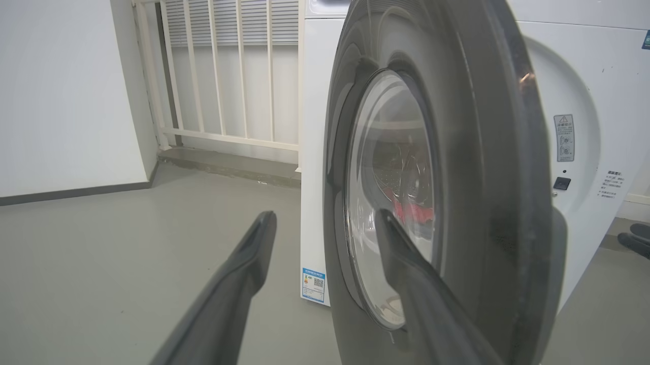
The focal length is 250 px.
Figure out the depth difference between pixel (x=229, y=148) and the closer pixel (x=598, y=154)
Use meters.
1.35 metres
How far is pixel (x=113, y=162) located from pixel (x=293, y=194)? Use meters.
1.05 metres
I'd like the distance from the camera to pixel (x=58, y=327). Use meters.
0.62 metres
